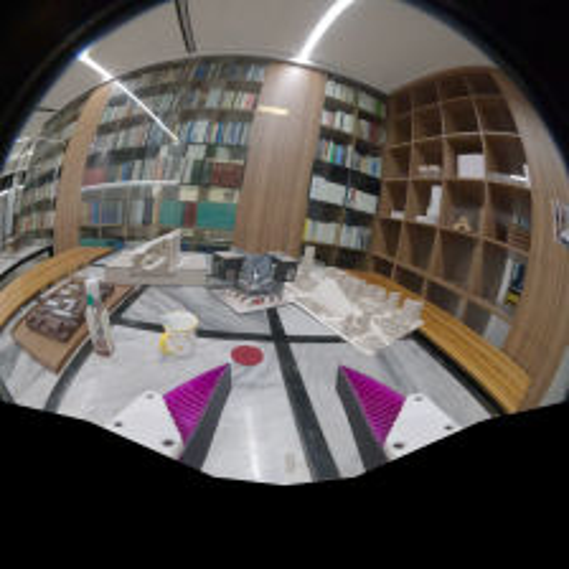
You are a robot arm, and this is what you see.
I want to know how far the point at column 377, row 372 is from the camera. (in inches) 23.0
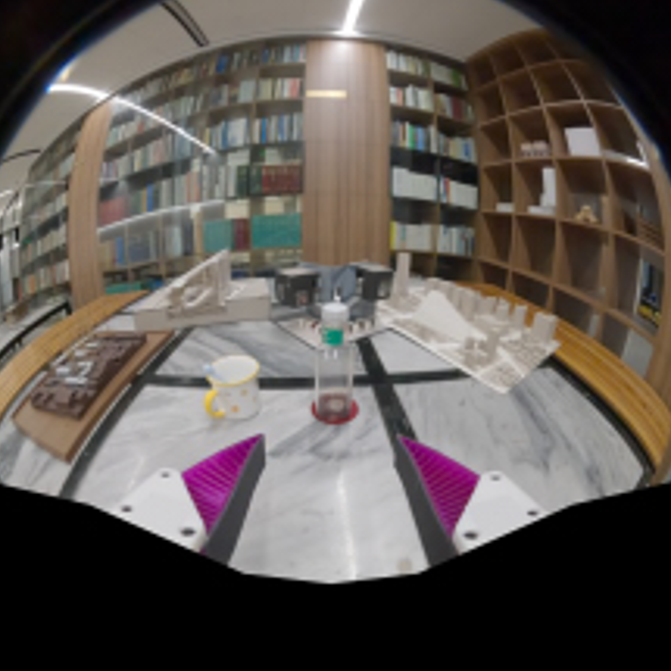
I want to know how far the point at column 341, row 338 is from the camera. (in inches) 16.7
